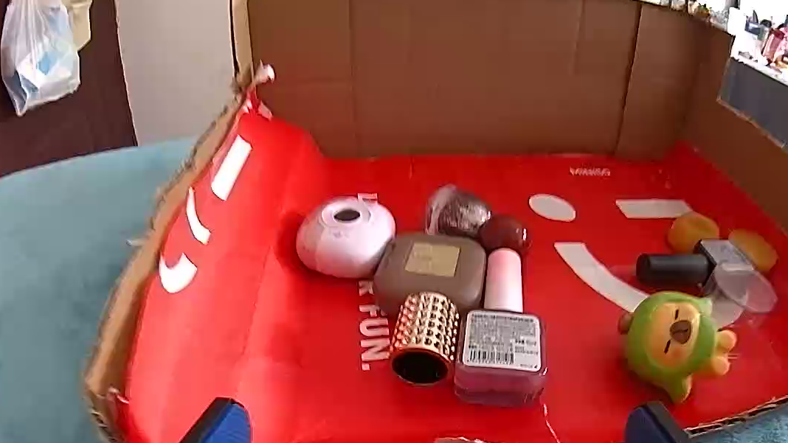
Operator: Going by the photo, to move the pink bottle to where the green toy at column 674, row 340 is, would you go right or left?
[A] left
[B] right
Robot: [B] right
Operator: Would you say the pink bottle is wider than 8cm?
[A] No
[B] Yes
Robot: [A] No
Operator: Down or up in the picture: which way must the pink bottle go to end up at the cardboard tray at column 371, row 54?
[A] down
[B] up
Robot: [B] up
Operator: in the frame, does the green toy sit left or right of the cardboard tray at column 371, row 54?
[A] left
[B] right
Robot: [B] right
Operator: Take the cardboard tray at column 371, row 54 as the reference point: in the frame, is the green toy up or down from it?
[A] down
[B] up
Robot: [A] down
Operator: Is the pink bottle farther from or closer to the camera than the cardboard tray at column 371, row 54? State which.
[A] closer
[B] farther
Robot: [A] closer
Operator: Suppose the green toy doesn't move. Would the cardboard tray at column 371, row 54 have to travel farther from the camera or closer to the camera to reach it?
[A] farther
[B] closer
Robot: [B] closer
